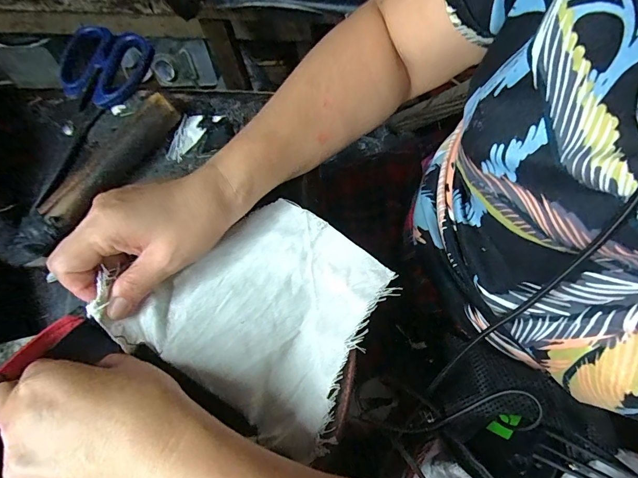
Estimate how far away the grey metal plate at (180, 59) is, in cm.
84.6
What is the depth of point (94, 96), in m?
0.318
